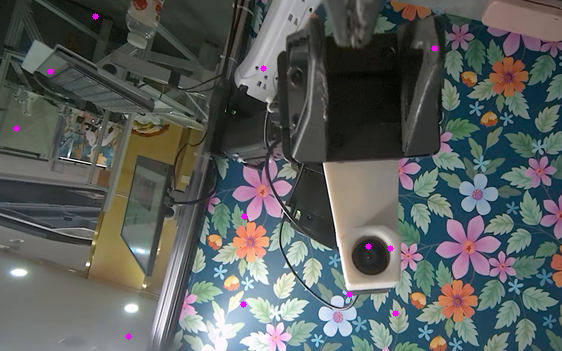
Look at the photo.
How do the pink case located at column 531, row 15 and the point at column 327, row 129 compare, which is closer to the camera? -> the point at column 327, row 129
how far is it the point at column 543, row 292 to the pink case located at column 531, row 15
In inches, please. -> approx. 21.4 in
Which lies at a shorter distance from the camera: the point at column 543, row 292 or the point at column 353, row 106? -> the point at column 353, row 106
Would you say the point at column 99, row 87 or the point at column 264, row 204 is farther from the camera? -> the point at column 264, row 204
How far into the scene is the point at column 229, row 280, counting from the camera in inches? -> approx. 30.9 in
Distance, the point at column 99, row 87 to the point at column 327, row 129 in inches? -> approx. 23.2 in
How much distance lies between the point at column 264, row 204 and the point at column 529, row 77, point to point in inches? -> approx. 26.9 in
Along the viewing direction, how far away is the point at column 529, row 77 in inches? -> approx. 25.3 in
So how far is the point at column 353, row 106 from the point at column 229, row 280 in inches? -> approx. 27.0 in
